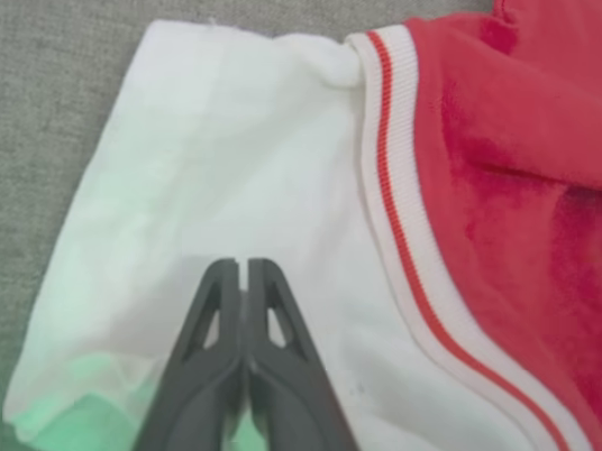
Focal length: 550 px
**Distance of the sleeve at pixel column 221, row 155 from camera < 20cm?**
yes

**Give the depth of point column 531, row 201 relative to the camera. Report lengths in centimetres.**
14.7cm, roughly.

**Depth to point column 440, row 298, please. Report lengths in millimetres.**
120mm from the camera.

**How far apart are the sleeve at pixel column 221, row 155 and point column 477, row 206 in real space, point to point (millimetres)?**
roughly 67mm

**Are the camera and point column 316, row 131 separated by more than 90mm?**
yes

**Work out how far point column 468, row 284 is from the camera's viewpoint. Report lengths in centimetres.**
The camera is 12.5cm from point column 468, row 284.

